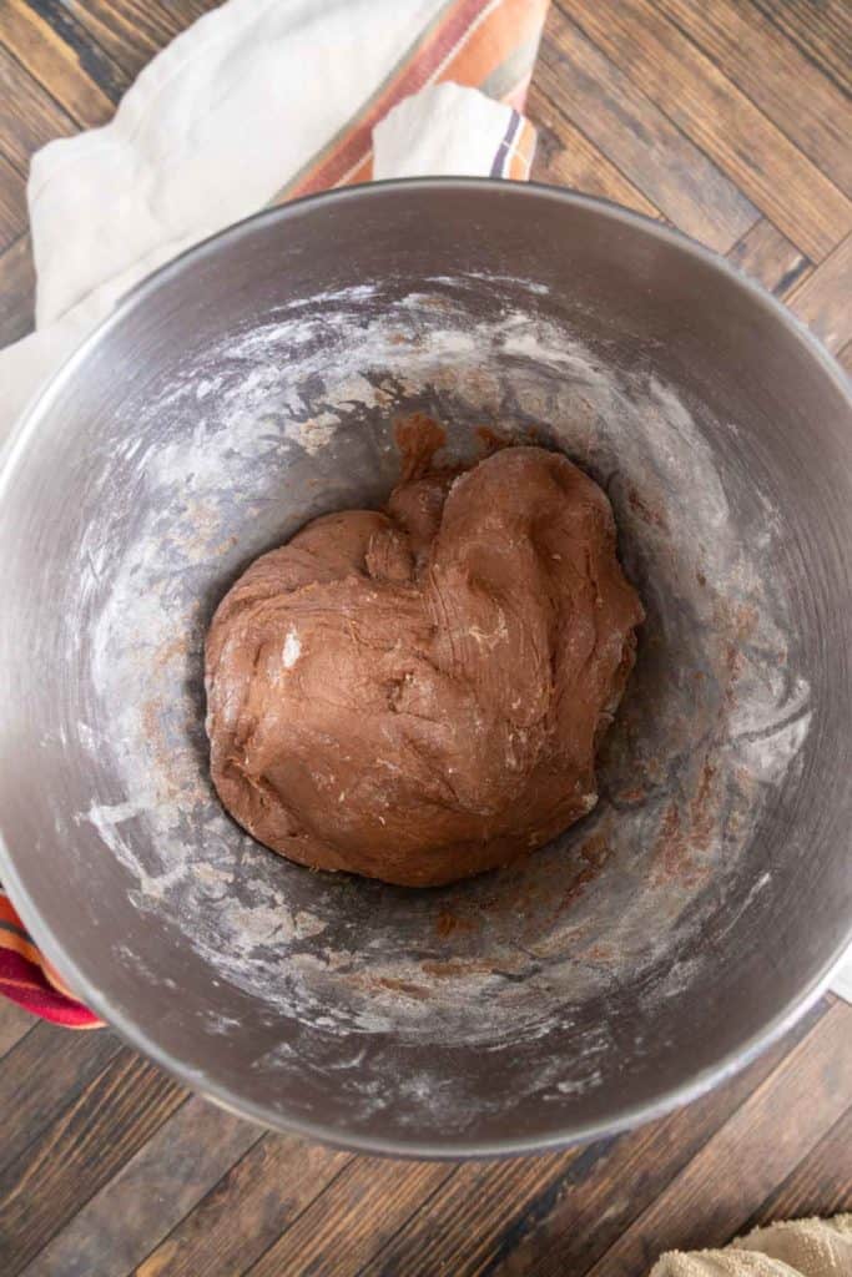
Q1. Looking at this photo, is the kneaded dough or the point at 172,178 farther from where the picture was taken?
A1. point at 172,178

Q2. Is the separation between the point at 448,1025 and the camera under 100cm?
A2. Yep.

Q3. Camera-to-point at 801,269 range? Use centimeters. Digits only.
A3. 59.6

Q4. Distance from the point at 172,178 to the kneaded dough seen at 424,675? Use centimeters. Digits only.
A4. 21.1

Q5. How far is the point at 448,1025 away from the point at 801,269? Use centimeters. Digits only.
A5. 31.3

Q6. What is the depth value of the point at 448,10? Use centimeters. Digits only.
A6. 55.3

